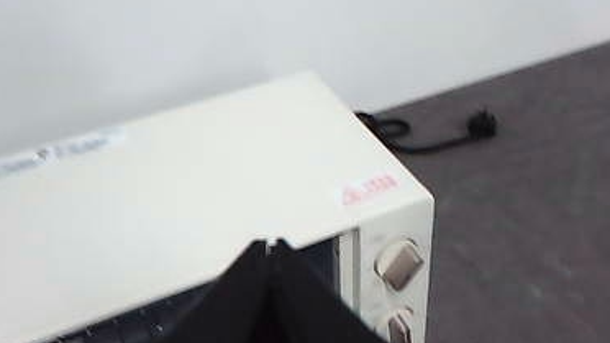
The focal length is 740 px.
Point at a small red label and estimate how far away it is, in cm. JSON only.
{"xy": [366, 196], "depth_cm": 54.5}
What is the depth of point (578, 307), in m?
0.71
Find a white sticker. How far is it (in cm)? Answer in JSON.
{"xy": [35, 164], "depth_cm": 61.0}
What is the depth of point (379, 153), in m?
0.59
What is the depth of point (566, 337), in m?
0.68
